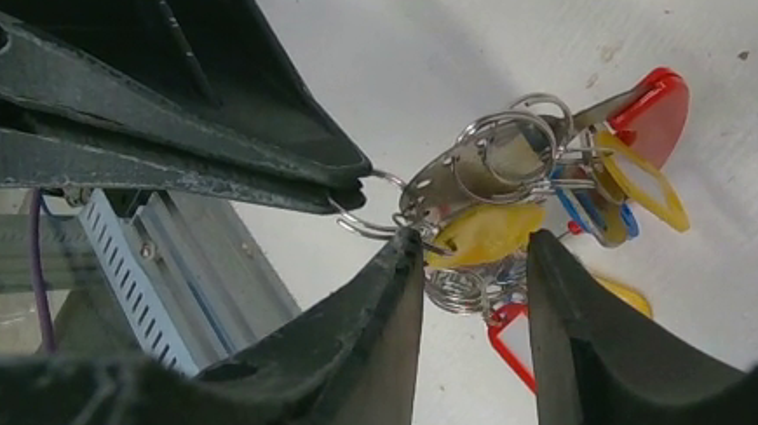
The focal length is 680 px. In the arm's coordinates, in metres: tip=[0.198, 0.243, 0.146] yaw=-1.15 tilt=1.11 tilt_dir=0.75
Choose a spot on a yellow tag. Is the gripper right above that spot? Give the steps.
Yellow tag: at (488, 232)
Going straight down, the gripper lands at: (665, 246)
Error right in the image ~ -0.011 m
Error up in the image ~ 0.003 m
Image right, in the arm's axes = (cos(yaw), sin(yaw)) = (cos(-1.15), sin(-1.15)) = (0.408, -0.913)
Image up, in the arm's axes = (-sin(yaw), cos(yaw)) = (0.913, 0.408)
Move = error right * image right + error up * image up = -0.011 * (0.408, -0.913) + 0.003 * (0.913, 0.408) = (-0.002, 0.011) m
New position = tip + move = (0.198, 0.243) + (-0.002, 0.011) = (0.196, 0.254) m
Distance to move = sqrt((-0.002)**2 + 0.011**2) = 0.011 m
Lined up (within 0.02 m)? 0.011 < 0.02, so yes
